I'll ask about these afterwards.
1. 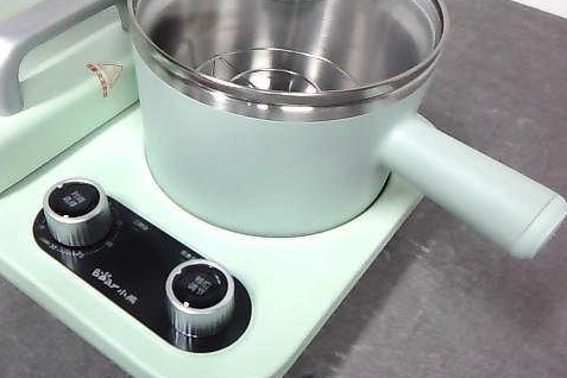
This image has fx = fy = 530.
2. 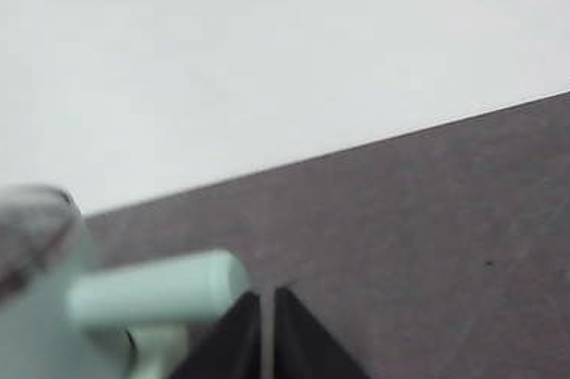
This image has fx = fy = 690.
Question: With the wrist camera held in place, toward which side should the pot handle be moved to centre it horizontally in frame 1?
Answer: left

